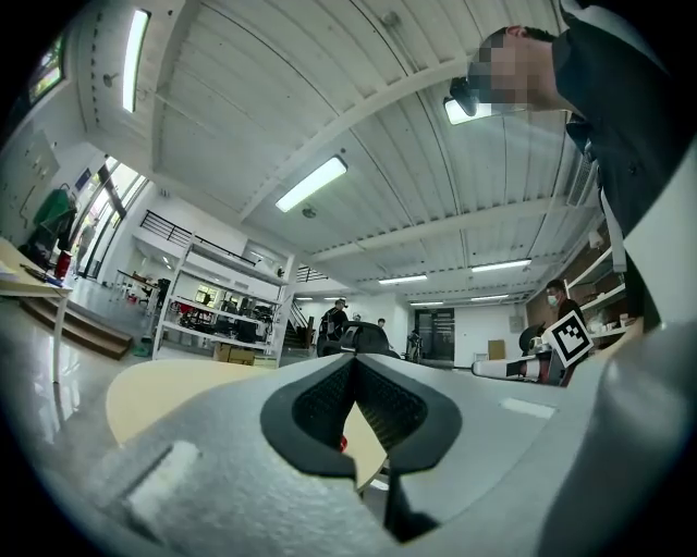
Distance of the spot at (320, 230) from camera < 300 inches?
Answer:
Yep.
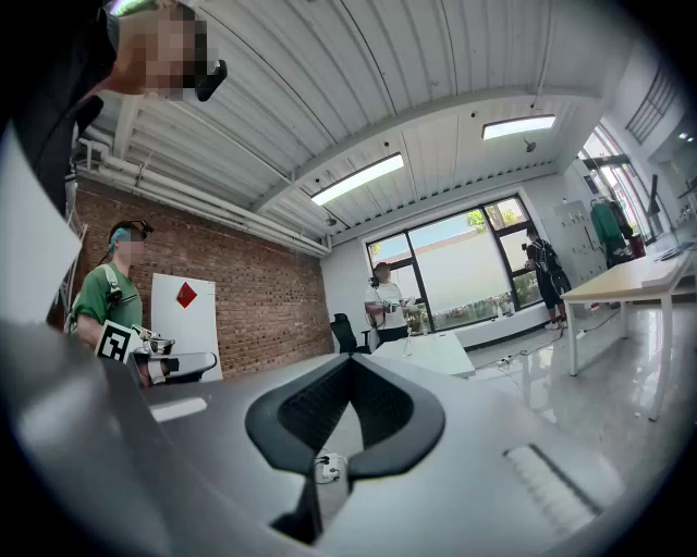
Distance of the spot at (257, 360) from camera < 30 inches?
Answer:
Nope.
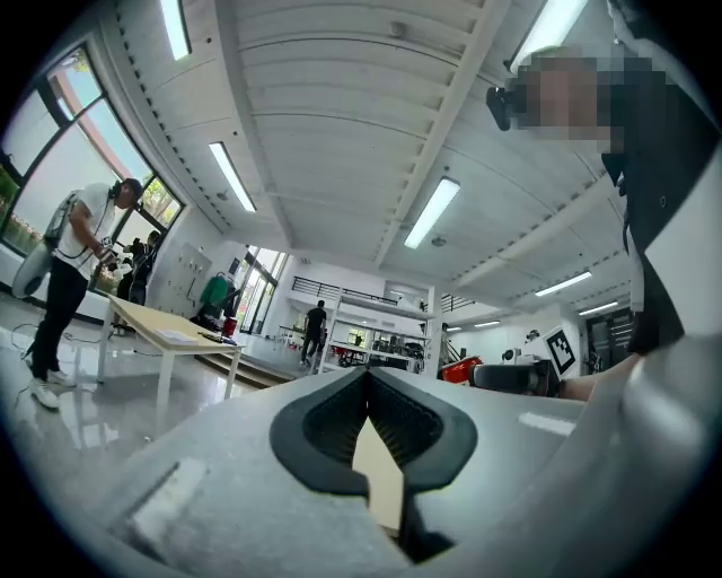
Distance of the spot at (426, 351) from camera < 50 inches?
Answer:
Nope.
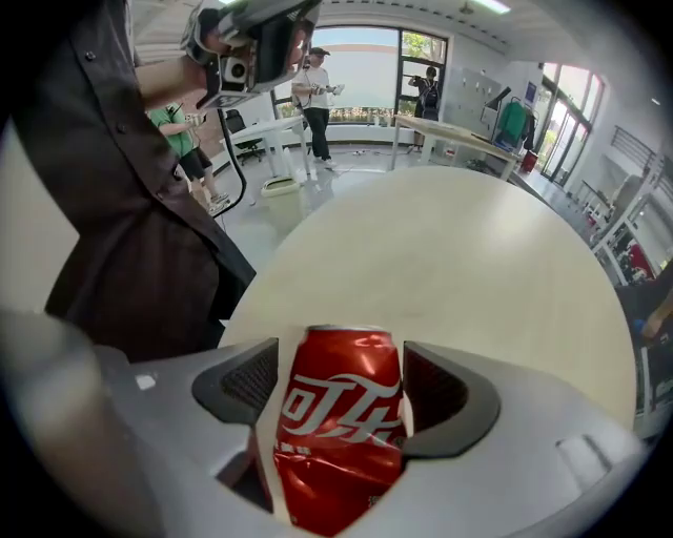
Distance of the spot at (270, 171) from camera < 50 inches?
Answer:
Nope.
